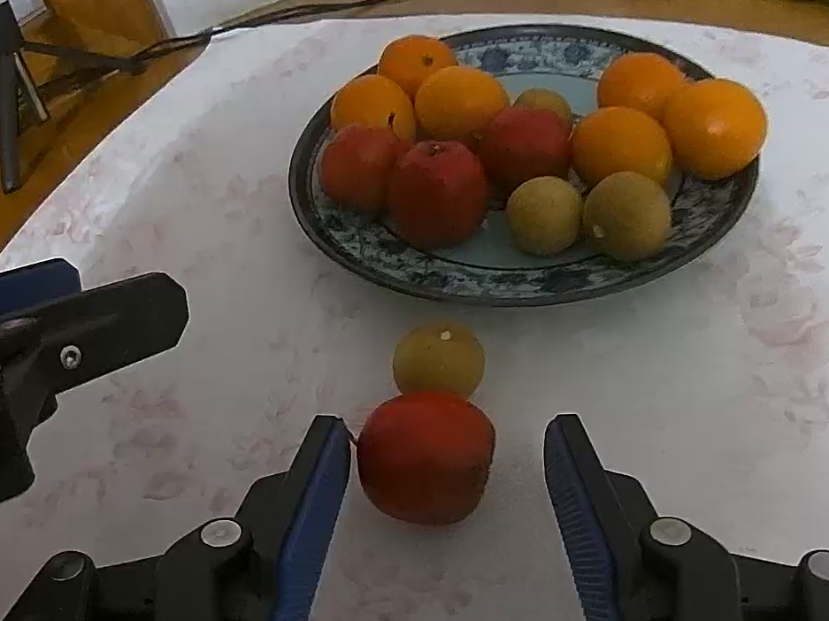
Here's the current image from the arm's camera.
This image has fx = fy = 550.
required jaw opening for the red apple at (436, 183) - 3.1 centimetres.
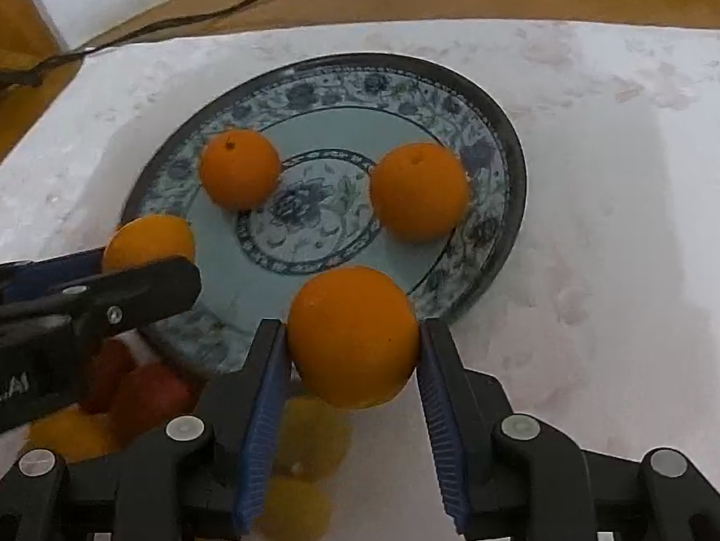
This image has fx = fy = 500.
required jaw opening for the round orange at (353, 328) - 3.0 centimetres.
